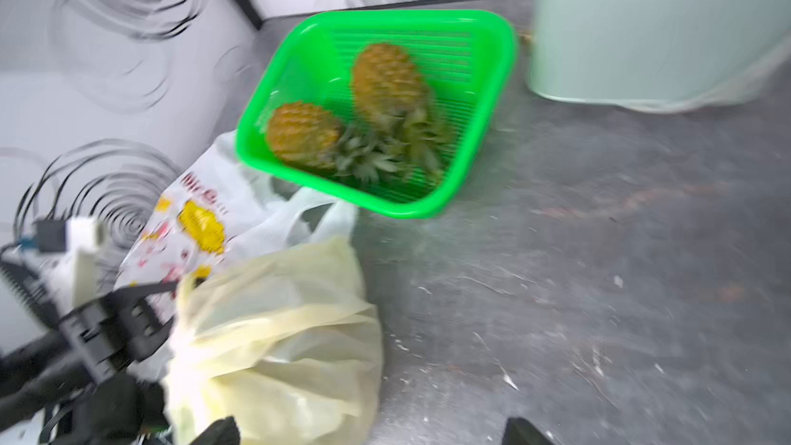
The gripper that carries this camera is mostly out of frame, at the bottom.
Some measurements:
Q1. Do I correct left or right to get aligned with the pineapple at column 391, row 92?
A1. Right

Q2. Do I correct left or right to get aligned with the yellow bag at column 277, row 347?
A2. Left

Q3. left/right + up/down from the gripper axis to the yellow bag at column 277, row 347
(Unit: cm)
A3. 7.2 cm left, 7.8 cm down

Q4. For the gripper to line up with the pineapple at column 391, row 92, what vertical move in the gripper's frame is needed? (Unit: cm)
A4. 7.7 cm up

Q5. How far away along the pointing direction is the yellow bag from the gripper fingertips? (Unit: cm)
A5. Roughly 12.1 cm

